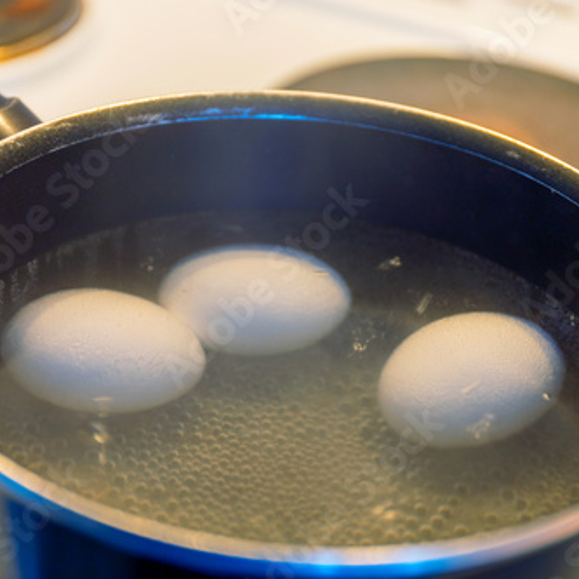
1. what depth is the white egg at [101, 352] at
a: 16.6 cm
b: 36.4 cm
b
2. what depth is the stove burner at [545, 127] at
a: 13.8 cm
b: 25.8 cm
c: 7.4 cm
d: 48.1 cm
d
3. what depth is pixel [91, 435] at
a: 34.9 cm
b: 63.7 cm
a
